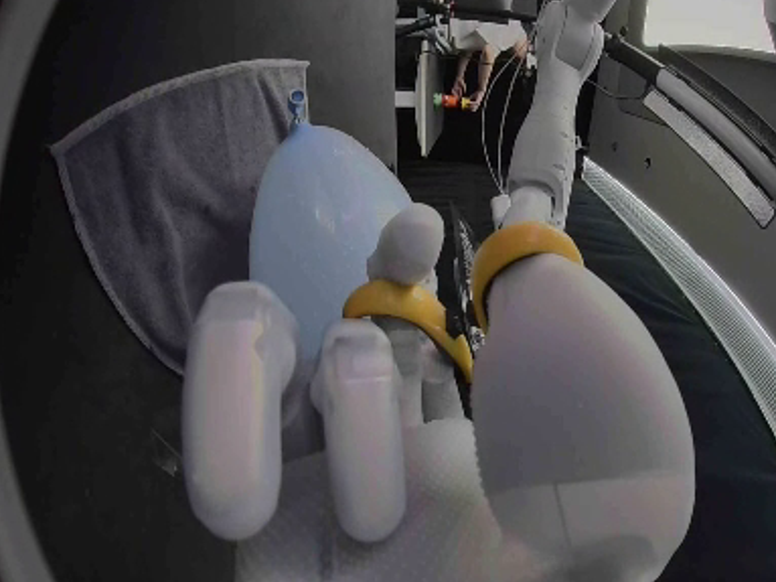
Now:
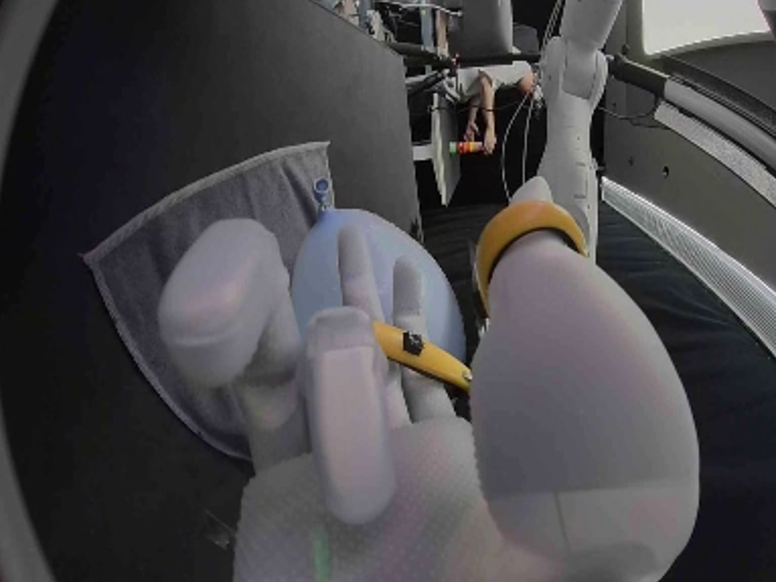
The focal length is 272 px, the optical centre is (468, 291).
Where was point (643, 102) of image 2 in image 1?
[634, 85]
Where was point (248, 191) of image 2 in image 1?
[220, 98]
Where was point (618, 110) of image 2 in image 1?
[609, 88]
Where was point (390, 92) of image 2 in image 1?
[378, 27]
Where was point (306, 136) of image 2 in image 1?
[286, 53]
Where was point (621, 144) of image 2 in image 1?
[607, 129]
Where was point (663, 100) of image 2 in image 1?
[655, 88]
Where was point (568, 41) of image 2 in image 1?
[567, 6]
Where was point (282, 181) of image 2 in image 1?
[257, 94]
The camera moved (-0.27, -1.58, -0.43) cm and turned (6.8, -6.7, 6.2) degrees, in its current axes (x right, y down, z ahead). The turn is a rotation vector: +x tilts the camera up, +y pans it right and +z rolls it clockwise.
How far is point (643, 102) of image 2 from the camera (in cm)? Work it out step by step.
In image 1: (634, 85)
Lens distortion: too large to triangulate
Depth ≈ 185.6 cm
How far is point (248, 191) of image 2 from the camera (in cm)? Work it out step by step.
In image 1: (220, 98)
Lens distortion: too large to triangulate
Depth ≈ 19.3 cm
